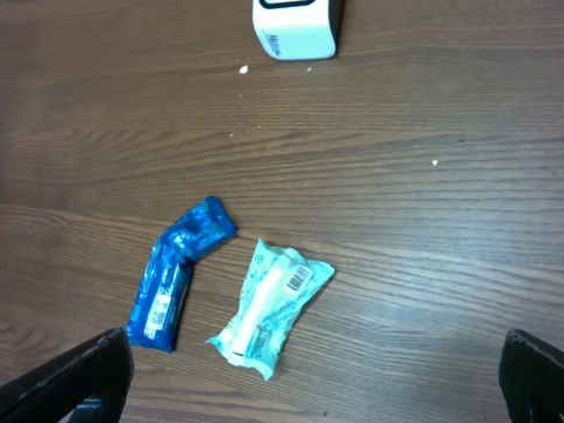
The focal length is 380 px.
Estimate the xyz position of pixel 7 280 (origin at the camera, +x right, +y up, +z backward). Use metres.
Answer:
(-0.389, -0.098, -0.573)

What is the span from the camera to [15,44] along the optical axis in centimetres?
71.4

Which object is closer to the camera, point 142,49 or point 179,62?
point 179,62

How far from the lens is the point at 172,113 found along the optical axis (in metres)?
0.52

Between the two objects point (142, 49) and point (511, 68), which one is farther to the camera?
point (142, 49)

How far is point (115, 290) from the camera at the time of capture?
0.49 m

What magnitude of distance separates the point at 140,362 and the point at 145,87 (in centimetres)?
36.6

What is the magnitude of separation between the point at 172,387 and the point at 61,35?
59.7cm

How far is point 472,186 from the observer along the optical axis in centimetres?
34.5

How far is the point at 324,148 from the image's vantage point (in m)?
0.42

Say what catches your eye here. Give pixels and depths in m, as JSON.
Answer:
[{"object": "scanner", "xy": [296, 28], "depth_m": 0.408}]

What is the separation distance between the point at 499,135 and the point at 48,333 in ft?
1.92

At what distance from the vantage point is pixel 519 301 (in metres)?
0.31

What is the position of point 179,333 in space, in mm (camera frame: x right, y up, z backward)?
(-114, -136, -438)

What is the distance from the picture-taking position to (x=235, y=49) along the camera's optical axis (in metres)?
0.50

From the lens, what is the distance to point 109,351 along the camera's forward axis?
9.0 centimetres

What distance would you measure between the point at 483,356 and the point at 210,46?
0.49 m

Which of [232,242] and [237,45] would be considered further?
[237,45]
